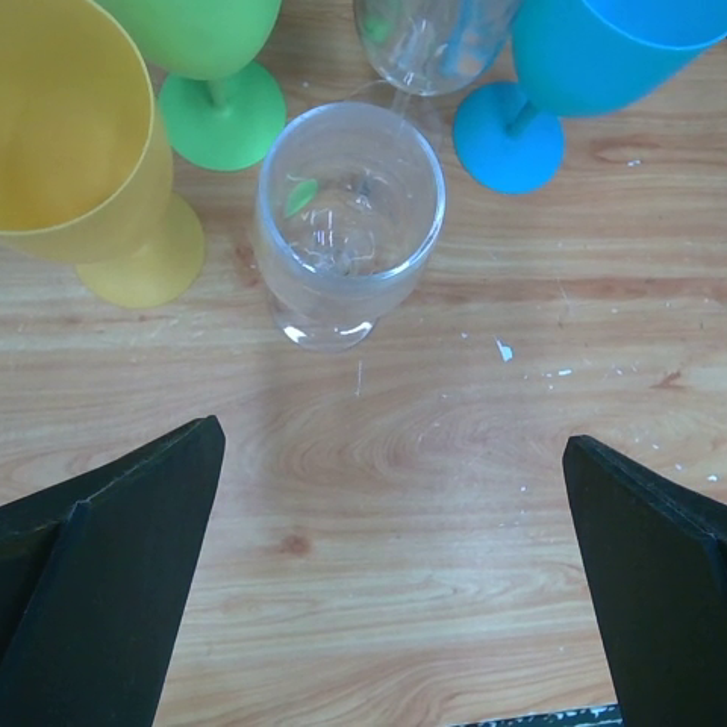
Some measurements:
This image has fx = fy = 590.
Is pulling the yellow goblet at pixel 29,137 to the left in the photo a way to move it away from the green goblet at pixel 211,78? yes
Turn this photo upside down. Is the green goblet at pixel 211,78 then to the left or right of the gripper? right
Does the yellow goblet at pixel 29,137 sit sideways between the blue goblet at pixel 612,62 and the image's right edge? no
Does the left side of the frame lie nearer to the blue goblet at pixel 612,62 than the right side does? no
